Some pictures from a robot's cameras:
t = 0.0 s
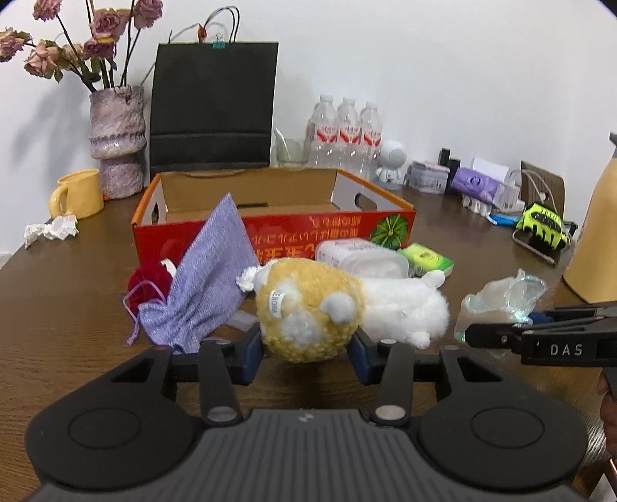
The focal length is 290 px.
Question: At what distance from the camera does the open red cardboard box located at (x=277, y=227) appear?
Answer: 28.8cm

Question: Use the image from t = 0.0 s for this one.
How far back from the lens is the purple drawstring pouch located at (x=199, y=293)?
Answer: 21.3cm

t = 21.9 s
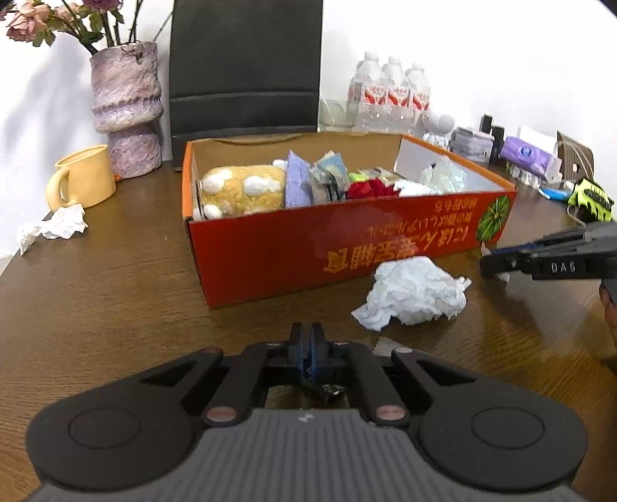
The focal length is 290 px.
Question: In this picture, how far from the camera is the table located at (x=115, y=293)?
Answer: 20.0cm

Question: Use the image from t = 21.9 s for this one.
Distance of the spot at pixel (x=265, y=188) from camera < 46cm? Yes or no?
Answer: yes

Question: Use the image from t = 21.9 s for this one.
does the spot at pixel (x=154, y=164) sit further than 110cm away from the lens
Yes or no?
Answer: no

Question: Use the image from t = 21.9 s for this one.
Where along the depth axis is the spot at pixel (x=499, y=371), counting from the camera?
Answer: 15.3cm

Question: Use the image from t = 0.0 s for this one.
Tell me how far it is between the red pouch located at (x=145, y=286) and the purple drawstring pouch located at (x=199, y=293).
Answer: 4.6cm

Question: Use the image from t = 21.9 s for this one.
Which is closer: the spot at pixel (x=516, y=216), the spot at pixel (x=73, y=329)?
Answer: the spot at pixel (x=73, y=329)

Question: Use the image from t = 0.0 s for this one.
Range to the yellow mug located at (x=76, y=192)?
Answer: 39.1cm

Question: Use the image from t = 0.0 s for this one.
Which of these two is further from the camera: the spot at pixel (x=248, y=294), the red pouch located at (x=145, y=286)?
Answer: the spot at pixel (x=248, y=294)

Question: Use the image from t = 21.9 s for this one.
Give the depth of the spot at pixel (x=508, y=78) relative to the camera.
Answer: 61.0cm

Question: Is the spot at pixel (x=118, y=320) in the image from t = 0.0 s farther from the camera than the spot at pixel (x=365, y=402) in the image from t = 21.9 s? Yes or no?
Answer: yes

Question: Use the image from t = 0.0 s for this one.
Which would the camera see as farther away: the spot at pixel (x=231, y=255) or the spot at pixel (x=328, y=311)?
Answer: the spot at pixel (x=231, y=255)

